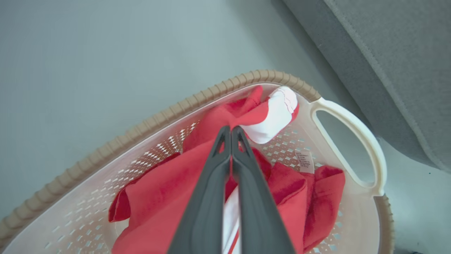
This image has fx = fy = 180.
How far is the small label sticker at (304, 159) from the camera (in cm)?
17.2
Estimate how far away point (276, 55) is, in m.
0.29
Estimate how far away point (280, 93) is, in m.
0.12
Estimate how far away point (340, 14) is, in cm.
20.8
